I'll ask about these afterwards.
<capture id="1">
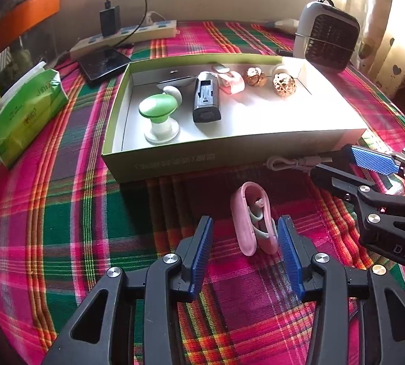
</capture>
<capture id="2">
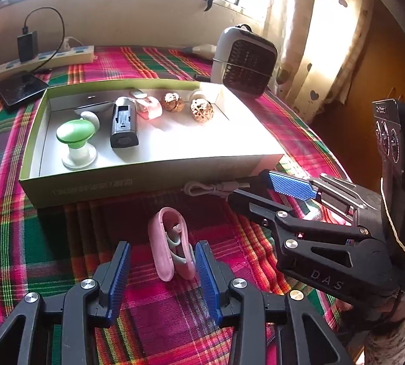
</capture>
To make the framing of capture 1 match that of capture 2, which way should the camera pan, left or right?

Right

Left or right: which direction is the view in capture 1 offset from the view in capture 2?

Left

